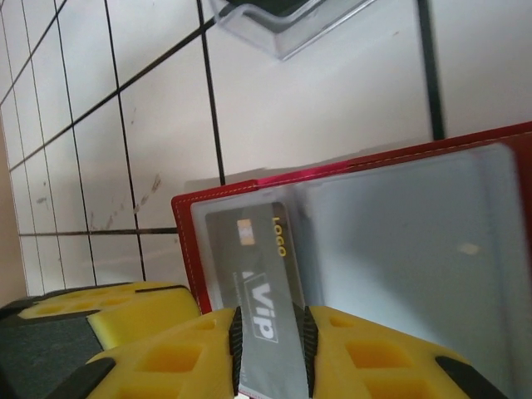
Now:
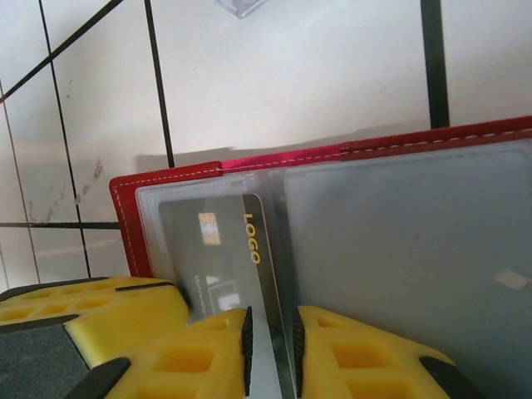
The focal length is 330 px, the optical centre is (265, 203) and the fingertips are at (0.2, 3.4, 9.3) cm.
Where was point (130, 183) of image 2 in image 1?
[186, 200]
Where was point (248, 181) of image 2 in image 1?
[276, 192]
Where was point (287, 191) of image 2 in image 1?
[308, 198]
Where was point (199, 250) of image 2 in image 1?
[237, 250]
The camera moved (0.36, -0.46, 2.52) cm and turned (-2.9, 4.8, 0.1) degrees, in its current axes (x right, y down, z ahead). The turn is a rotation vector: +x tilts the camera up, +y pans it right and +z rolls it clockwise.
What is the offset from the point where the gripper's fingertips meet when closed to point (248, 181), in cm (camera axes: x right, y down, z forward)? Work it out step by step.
Same point in image 1: (276, 192)
Lens distortion: too large to triangulate
Depth ≈ 10.1 cm
Right of the camera = (x − centre x) × depth / focal length = (248 − 265) × 10.1 / 330 = -0.5 cm
Down from the camera = (y − centre y) × depth / focal length = (181 − 203) × 10.1 / 330 = -0.7 cm
Offset = (right, down, depth) − fingertips = (-0.5, -0.7, 10.1) − (0.2, 3.4, 9.3) = (-0.7, -4.1, 0.8) cm
Between the fingers? no
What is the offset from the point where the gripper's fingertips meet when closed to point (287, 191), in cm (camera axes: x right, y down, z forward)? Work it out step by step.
Same point in image 1: (308, 198)
Lens distortion: small
Without the rotation = (308, 198) rotated by (2.9, -4.8, -0.1) degrees = (280, 181)
Disparity in y = 181 − 191 = -10 px
Pixels from centre = 181 − 203 = -22 px
Depth = (focal length × move down − pixels from centre × move ahead) / disparity = (330 × (-0.46) − (-22) × 2.52) / (-10) = (-151.8 − (-55.44)) / (-10) = -96.36 / (-10) = 9.6 cm
Right of the camera = (x − centre x) × depth / focal length = (287 − 265) × 9.6 / 330 = 0.6 cm
Down from the camera = (y − centre y) × depth / focal length = (191 − 203) × 9.6 / 330 = -0.3 cm
Offset = (right, down, depth) − fingertips = (0.6, -0.3, 9.6) − (0.2, 3.4, 9.3) = (0.4, -3.7, 0.3) cm
Between the fingers? no
